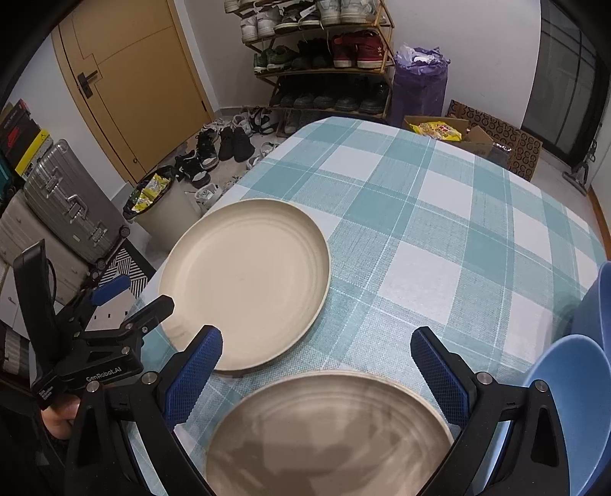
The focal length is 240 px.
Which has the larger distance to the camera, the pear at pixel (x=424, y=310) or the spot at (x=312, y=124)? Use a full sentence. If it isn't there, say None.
None
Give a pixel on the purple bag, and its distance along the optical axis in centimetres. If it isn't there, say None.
(x=417, y=84), 56.2 cm
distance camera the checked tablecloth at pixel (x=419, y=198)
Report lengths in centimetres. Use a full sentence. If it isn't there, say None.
The checked tablecloth at pixel (x=419, y=198) sits 27.8 cm from the camera.
